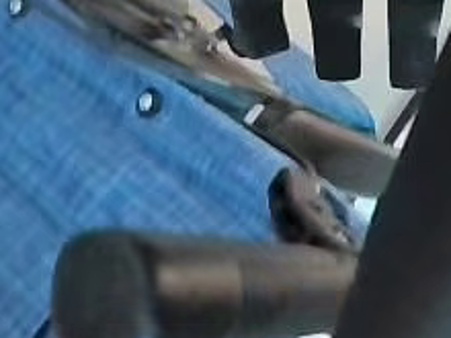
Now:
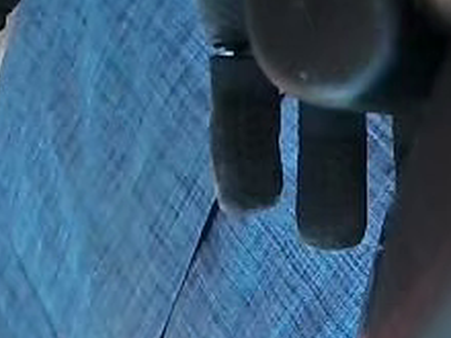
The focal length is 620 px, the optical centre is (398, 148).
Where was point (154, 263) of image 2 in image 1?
out of view
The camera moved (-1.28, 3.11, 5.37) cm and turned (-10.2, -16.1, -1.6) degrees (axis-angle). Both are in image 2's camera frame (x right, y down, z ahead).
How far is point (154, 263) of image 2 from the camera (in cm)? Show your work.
Same point in image 1: out of view, so can't triangulate
Depth: about 35.2 cm
